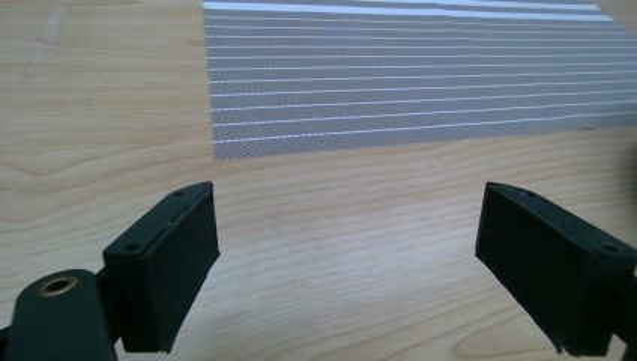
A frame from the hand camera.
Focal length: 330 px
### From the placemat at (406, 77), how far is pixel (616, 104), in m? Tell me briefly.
The direct distance between the placemat at (406, 77) and pixel (616, 104) works out to 0.186m.

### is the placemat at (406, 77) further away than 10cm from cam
yes

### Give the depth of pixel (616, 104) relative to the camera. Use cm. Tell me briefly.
Pixel (616, 104) has a depth from the camera of 27.1cm.

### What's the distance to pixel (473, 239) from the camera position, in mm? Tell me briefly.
Relative to the camera, pixel (473, 239) sits at a depth of 174mm.

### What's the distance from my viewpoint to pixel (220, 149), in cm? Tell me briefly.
The camera is separated from pixel (220, 149) by 18.1cm.

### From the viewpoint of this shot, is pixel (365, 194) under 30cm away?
yes

